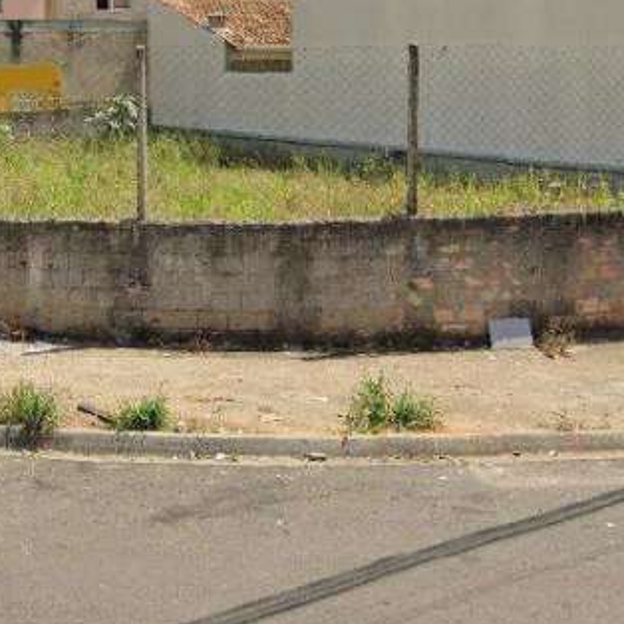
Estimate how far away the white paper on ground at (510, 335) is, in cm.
846.9
